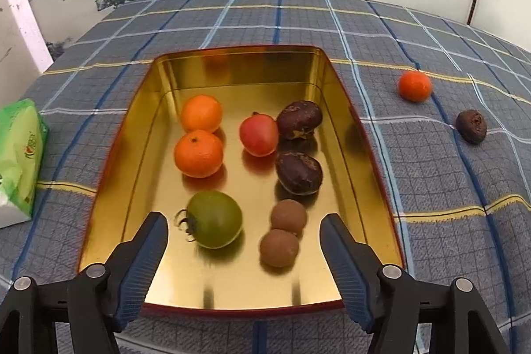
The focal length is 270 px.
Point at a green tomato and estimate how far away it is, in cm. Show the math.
Position in the image: (214, 219)
Endpoints: (194, 195), (231, 243)
Span in pixels = sqrt((231 - 194)^2 + (243 - 195)^2) = 61 px
Physical span ≈ 3.8 cm
Distance from the camera = focal length * physical span / span in pixels = 270 * 3.8 / 61 = 16.8 cm
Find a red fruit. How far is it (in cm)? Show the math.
Position in the image: (259, 134)
Endpoints: (259, 113), (259, 157)
Span in pixels = 157 - 113 = 44 px
Physical span ≈ 3.5 cm
Distance from the camera = focal length * physical span / span in pixels = 270 * 3.5 / 44 = 21.5 cm
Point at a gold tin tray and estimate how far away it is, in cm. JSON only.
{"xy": [136, 129], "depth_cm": 21.9}
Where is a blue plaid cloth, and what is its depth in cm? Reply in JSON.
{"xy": [462, 191], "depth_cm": 18.3}
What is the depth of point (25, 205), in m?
0.187
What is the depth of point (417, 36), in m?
0.398
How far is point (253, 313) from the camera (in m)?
0.106
